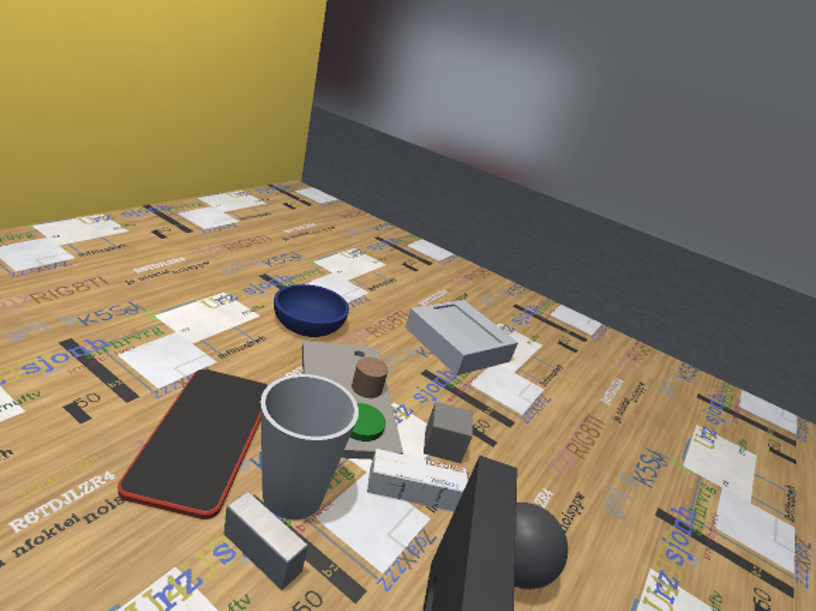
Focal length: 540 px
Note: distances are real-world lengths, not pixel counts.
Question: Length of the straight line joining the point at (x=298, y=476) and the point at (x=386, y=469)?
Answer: 85mm

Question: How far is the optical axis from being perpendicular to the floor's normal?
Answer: 28°

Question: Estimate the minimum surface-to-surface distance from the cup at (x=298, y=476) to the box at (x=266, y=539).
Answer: 15mm

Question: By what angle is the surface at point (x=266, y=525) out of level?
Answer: 0°

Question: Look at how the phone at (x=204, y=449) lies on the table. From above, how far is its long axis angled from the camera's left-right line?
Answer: 87°

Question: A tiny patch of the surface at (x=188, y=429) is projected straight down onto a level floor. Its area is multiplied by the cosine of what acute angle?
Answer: 0°

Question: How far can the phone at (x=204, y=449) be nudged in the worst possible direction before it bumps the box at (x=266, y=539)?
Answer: 15mm

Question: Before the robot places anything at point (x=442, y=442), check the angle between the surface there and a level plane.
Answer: 90°

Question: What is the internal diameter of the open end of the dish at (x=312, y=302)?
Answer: 76mm

